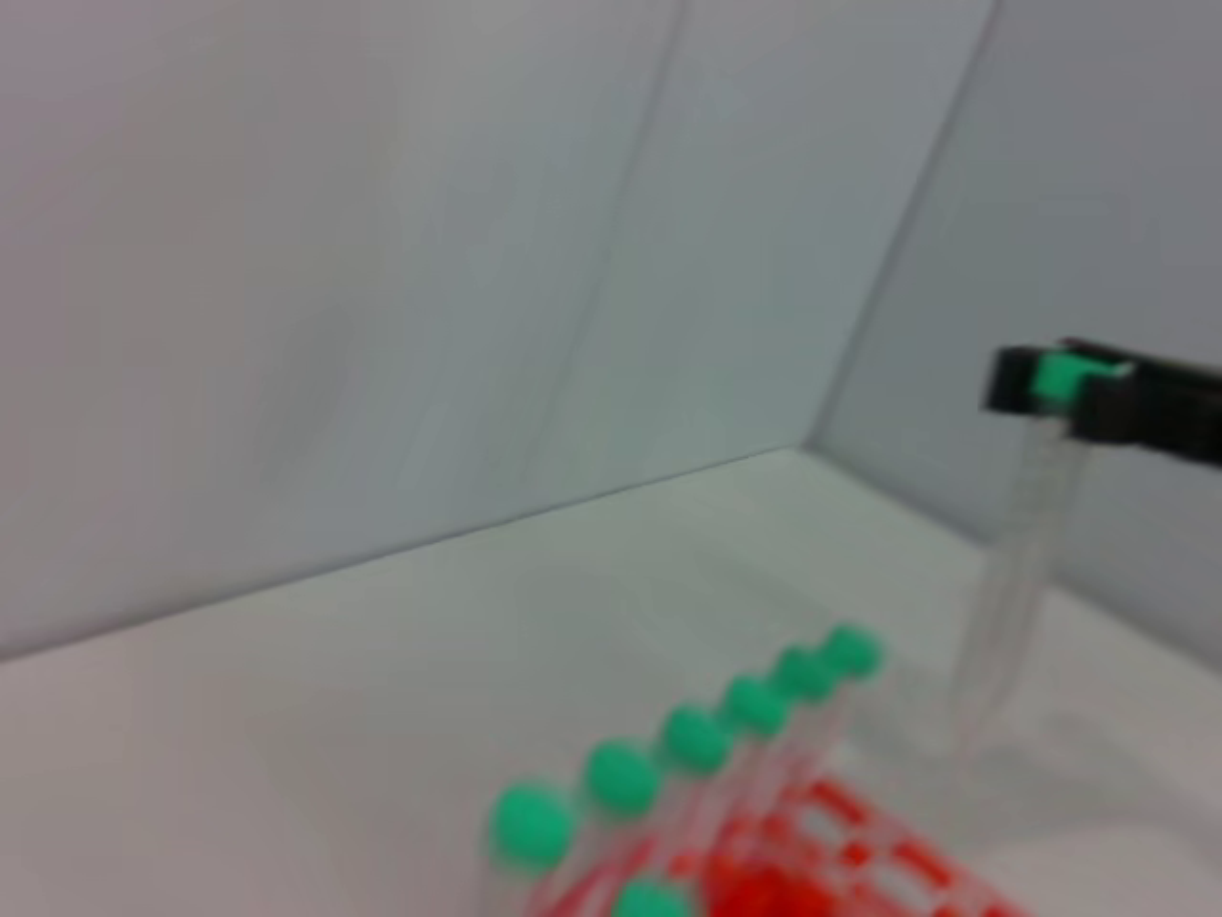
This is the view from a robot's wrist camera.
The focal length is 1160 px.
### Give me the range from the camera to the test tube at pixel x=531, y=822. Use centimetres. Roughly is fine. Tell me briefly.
The test tube at pixel x=531, y=822 is at a depth of 28 centimetres.

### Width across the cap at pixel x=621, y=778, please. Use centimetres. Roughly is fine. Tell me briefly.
For the cap at pixel x=621, y=778, the width is 2 centimetres.

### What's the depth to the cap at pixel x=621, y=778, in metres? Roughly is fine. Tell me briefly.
In camera coordinates, the cap at pixel x=621, y=778 has a depth of 0.31 metres.

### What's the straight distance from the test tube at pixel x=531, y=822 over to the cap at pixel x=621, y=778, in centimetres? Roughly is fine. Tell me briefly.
Straight-line distance, the test tube at pixel x=531, y=822 to the cap at pixel x=621, y=778: 4 centimetres.

